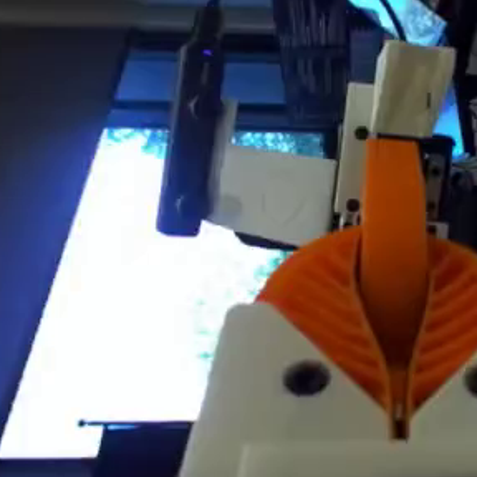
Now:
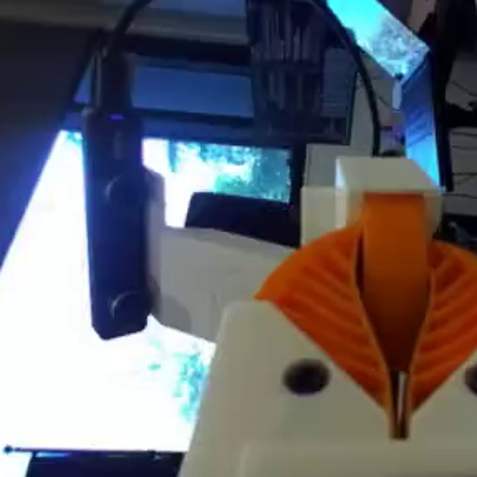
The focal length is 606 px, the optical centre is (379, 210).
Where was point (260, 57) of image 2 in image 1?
[288, 44]
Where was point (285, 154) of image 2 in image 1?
[318, 140]
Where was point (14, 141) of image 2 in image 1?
[62, 140]
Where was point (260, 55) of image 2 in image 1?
[288, 42]
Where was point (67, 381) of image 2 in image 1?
[128, 362]
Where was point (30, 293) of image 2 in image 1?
[88, 282]
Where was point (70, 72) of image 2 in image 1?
[109, 70]
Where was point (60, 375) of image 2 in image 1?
[121, 356]
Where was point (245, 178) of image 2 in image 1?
hidden
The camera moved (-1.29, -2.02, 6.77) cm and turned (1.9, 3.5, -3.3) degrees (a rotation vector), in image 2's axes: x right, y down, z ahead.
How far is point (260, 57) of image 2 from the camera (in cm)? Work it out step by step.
Same point in image 1: (288, 44)
Lens distortion: small
Corrected for the turn = (288, 44) rotated by (-1.9, -3.5, 3.3) degrees = (260, 58)
Parallax in y = 58 - 57 = 1 px, too small to triangulate
Depth ≈ 204.1 cm
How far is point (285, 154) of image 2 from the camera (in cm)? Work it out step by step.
Same point in image 1: (318, 140)
Lens distortion: small
Corrected for the turn = (318, 140) rotated by (-1.9, -3.5, 3.3) degrees = (284, 155)
Parallax in x = 284 - 285 = -1 px, too small to triangulate
Depth ≈ 339.6 cm
